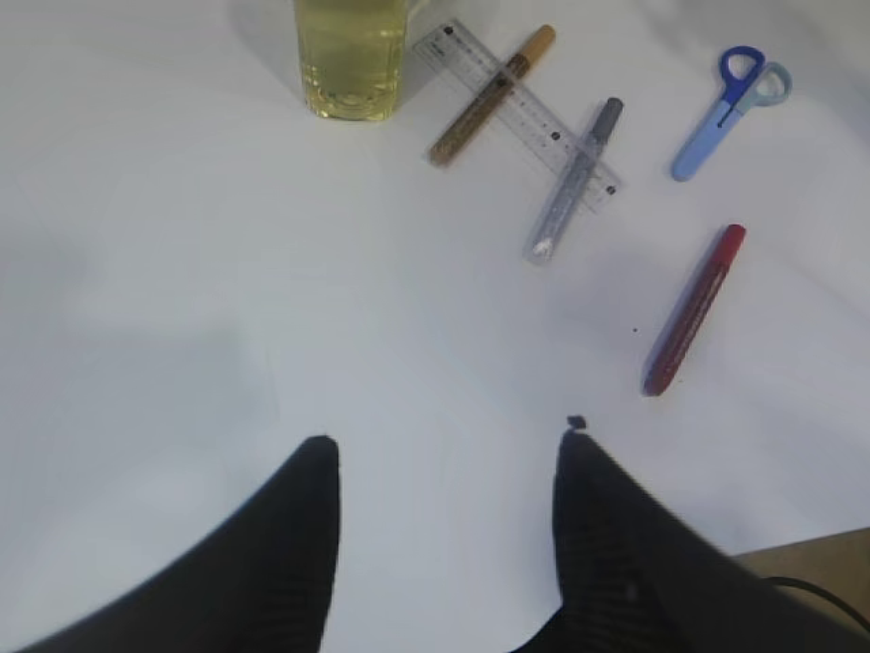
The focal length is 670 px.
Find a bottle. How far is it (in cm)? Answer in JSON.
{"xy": [351, 40], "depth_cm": 35.6}
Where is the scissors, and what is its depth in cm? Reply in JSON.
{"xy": [741, 95], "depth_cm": 46.9}
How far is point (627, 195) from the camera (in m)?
0.443
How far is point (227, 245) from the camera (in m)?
0.399
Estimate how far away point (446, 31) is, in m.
0.455
